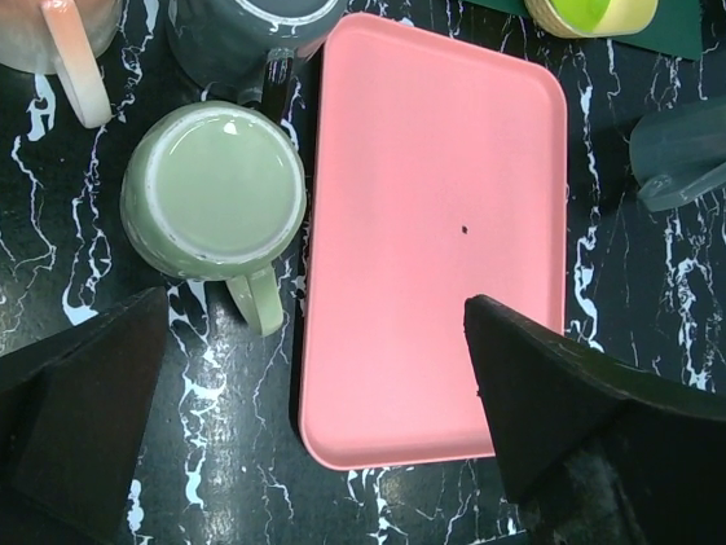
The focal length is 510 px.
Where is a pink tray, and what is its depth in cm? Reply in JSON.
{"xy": [440, 209], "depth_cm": 37.5}
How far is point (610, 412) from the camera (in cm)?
7.5
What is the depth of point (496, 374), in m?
0.122
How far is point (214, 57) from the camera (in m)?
0.273
